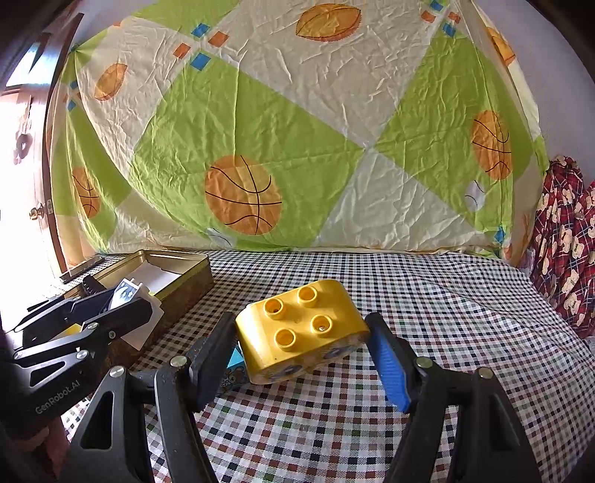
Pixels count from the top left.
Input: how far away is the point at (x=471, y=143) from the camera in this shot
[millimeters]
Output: 330 mm
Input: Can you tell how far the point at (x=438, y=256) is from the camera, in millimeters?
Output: 413 mm
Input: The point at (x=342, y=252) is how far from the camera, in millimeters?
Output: 459 mm
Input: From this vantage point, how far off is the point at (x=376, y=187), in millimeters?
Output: 391 mm
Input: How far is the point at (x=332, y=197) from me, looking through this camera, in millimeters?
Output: 405 mm
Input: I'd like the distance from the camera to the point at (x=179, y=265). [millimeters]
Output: 381 mm
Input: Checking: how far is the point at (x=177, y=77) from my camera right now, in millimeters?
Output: 318 mm
